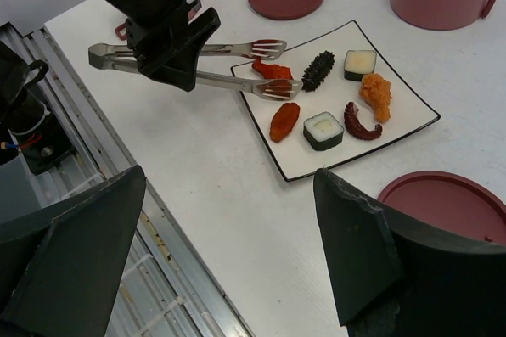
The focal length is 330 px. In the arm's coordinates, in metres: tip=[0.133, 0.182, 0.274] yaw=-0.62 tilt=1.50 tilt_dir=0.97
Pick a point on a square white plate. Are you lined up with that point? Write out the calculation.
Square white plate: pixel (297, 160)
Going straight down, the gripper lands at: (273, 289)
Gap right in the picture ≈ 0.038 m
Gap up in the picture ≈ 0.148 m
Picture right, in the arm's axes = (cos(yaw), sin(yaw)) = (cos(-0.62), sin(-0.62)) = (0.814, -0.581)
Picture up, in the arm's axes = (-sin(yaw), cos(yaw)) = (0.581, 0.814)
Move = gap right × picture right + gap up × picture up = 0.038 × (0.814, -0.581) + 0.148 × (0.581, 0.814) = (0.117, 0.098) m
New position = tip + move = (0.133, 0.182) + (0.117, 0.098) = (0.250, 0.280) m
Distance to move = √(0.117² + 0.098²) = 0.153 m
Lined up (within 0.02 m)? 0.153 ≥ 0.02, so no
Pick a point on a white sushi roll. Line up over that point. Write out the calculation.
White sushi roll: pixel (323, 131)
Going straight down, the gripper lands at: (273, 289)
Gap right in the picture ≈ 0.073 m
Gap up in the picture ≈ 0.176 m
Picture right, in the arm's axes = (cos(yaw), sin(yaw)) = (cos(-0.62), sin(-0.62)) = (0.814, -0.581)
Picture up, in the arm's axes = (-sin(yaw), cos(yaw)) = (0.581, 0.814)
Move = gap right × picture right + gap up × picture up = 0.073 × (0.814, -0.581) + 0.176 × (0.581, 0.814) = (0.162, 0.101) m
New position = tip + move = (0.133, 0.182) + (0.162, 0.101) = (0.295, 0.283) m
Distance to move = √(0.162² + 0.101²) = 0.191 m
Lined up before moving (within 0.02 m)? 0.191 ≥ 0.02, so no
